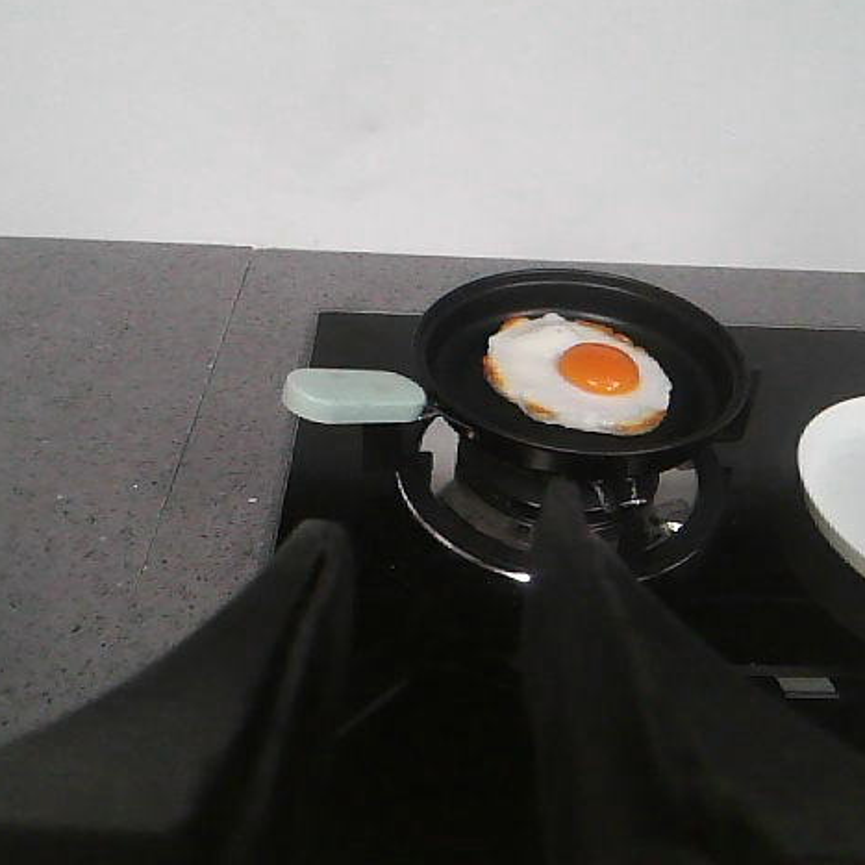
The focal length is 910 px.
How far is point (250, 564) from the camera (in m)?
0.440
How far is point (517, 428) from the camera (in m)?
0.408
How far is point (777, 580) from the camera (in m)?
0.445
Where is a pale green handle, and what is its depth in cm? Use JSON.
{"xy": [319, 393], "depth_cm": 35.8}
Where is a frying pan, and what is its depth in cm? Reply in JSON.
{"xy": [689, 345], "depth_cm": 47.5}
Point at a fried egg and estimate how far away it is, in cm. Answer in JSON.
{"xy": [575, 375], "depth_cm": 45.0}
